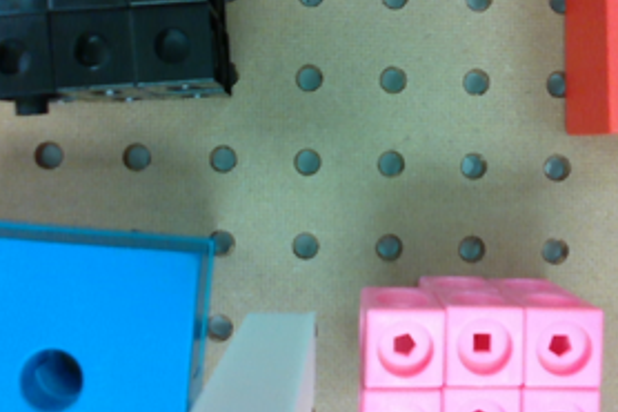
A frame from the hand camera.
A grasp on the pink block @ <403, 319> requires a jaw opening of about 0.020 meters.
